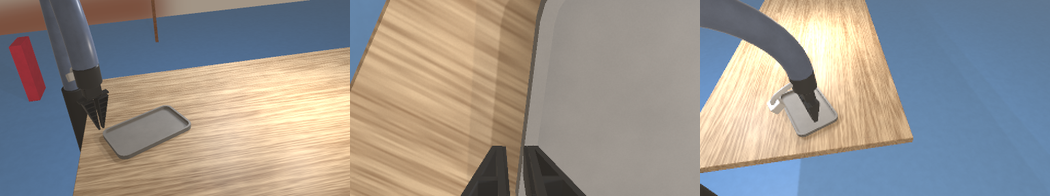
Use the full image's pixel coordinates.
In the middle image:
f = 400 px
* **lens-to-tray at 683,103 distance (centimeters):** 21.7
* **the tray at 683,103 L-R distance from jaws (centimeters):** right: 9.7
